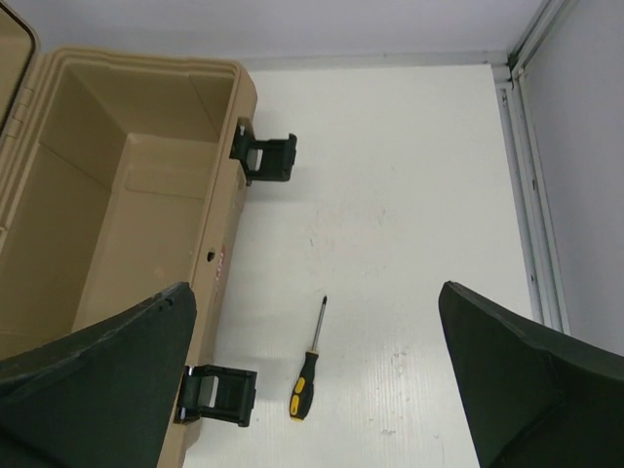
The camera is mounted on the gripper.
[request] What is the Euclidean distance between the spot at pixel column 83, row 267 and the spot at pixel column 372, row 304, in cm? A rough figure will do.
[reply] about 39 cm
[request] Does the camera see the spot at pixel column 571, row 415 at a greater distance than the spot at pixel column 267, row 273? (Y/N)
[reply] N
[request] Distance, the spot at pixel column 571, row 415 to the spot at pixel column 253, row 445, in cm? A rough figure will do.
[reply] about 52 cm
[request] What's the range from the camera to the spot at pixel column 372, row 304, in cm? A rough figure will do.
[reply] about 56 cm
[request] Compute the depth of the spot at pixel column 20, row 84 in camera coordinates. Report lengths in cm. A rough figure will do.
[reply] about 46 cm
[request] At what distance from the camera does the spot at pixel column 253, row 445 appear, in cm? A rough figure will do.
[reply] about 52 cm
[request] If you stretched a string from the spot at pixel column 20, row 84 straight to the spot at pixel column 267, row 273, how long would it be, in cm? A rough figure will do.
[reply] about 35 cm
